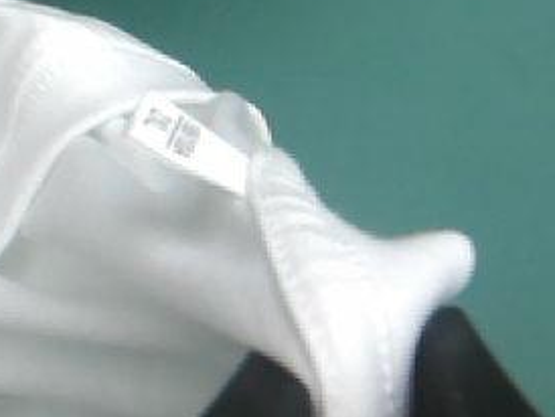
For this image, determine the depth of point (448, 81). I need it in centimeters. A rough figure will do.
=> 28
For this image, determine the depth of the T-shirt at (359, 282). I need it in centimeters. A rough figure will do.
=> 11
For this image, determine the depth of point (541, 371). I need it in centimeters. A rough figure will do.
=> 25
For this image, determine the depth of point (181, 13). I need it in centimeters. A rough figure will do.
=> 28
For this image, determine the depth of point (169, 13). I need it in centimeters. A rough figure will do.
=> 28
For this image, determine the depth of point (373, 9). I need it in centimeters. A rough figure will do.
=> 28
